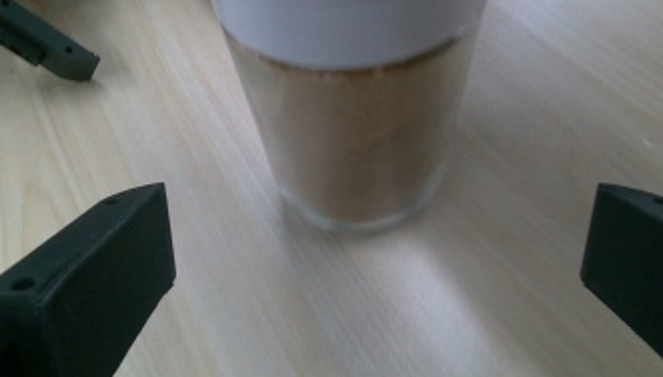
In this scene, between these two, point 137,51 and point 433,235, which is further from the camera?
point 137,51

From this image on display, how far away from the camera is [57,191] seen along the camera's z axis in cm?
22.9

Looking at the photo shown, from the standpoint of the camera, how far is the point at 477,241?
19.3 centimetres

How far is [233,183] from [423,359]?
12.1cm

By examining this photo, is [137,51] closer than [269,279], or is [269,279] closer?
[269,279]

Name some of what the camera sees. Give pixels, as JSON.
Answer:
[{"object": "jar", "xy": [361, 119]}]

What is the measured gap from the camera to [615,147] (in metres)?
0.21

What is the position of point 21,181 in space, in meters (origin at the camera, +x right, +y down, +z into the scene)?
(-0.166, -0.004, 0.234)

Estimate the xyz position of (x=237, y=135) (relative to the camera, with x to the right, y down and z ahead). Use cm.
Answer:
(-5.1, -2.9, 23.8)

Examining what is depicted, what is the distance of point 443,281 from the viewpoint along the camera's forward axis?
186 mm

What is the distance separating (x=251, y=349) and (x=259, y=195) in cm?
7.3

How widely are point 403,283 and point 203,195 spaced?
107 mm

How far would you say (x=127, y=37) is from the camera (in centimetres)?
29.0

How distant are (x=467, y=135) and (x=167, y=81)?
18.0cm

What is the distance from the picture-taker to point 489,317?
0.18m

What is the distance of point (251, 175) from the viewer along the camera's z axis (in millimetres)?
224

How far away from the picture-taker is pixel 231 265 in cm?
19.9
